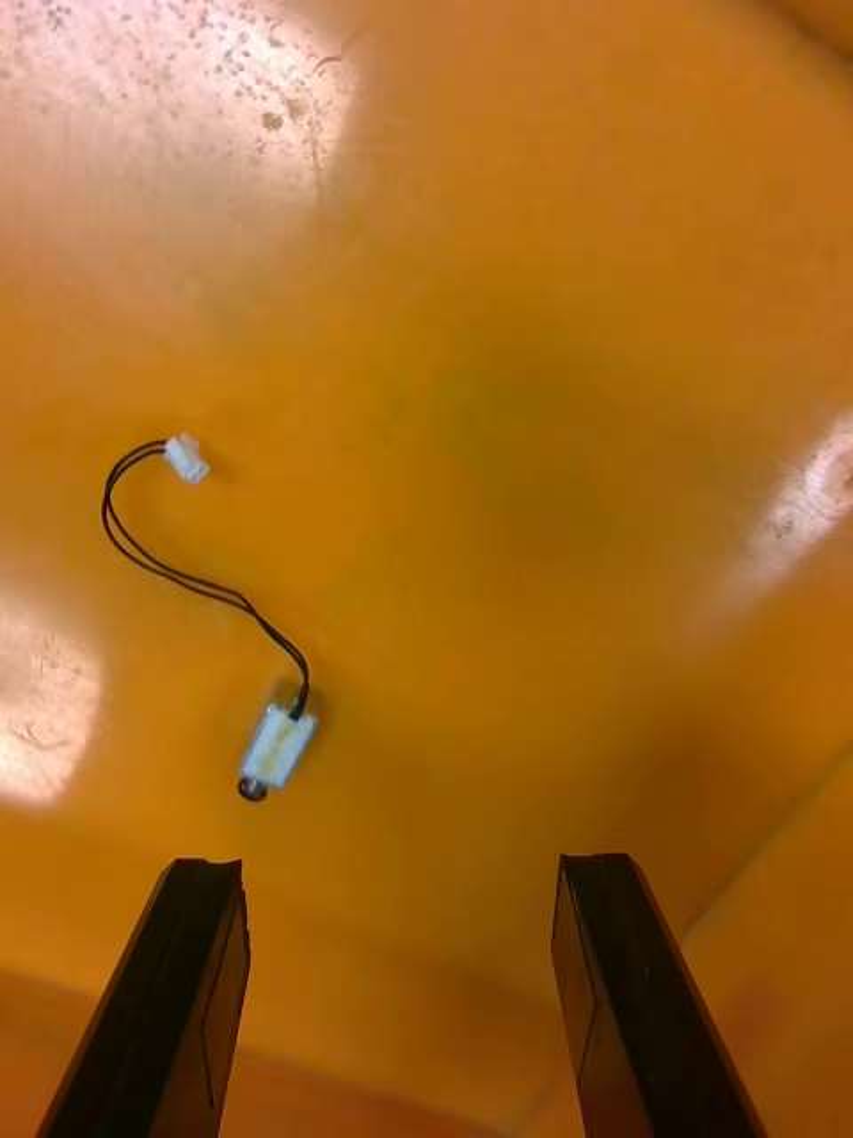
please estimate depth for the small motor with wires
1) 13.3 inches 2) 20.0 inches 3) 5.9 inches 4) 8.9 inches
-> 3) 5.9 inches
